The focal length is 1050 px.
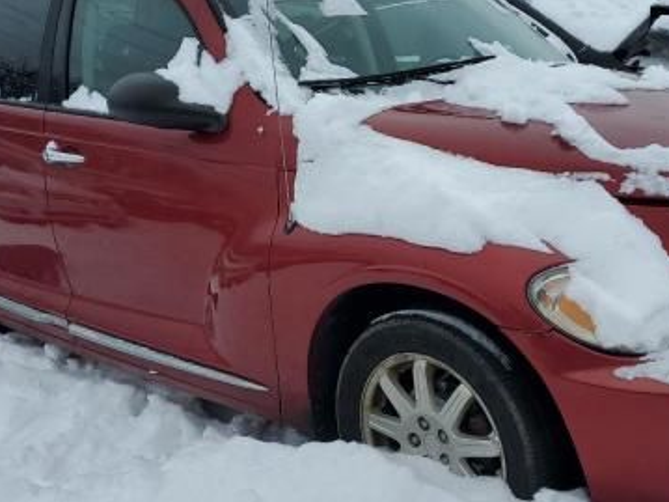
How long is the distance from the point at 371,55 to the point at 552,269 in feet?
4.08

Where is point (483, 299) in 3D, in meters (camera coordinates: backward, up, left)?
(-2.52, -0.12, -0.36)

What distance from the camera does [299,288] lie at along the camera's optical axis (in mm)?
2960

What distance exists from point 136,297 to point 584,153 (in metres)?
1.62

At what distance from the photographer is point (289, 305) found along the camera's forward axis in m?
3.00

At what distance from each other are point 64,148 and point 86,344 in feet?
2.36

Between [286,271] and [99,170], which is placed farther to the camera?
[99,170]

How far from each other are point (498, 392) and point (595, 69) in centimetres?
149

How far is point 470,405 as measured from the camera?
8.79ft

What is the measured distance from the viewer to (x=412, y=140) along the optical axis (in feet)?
9.70

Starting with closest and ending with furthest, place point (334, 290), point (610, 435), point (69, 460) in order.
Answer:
1. point (610, 435)
2. point (334, 290)
3. point (69, 460)

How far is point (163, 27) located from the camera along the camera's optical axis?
3.53m

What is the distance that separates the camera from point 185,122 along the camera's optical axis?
3209mm

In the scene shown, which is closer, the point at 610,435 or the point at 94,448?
the point at 610,435

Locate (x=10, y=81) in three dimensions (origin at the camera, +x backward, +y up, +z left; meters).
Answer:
(-4.16, 0.64, 1.23)

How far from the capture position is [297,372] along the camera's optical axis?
3060 millimetres

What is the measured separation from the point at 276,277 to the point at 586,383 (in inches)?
39.7

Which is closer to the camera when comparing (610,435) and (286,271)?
(610,435)

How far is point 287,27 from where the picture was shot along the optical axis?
3.39 metres

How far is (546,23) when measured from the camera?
6474mm

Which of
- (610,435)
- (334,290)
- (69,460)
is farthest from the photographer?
(69,460)

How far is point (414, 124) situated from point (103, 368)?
6.18 feet

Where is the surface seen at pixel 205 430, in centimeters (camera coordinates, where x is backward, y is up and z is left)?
(-358, -61, 43)
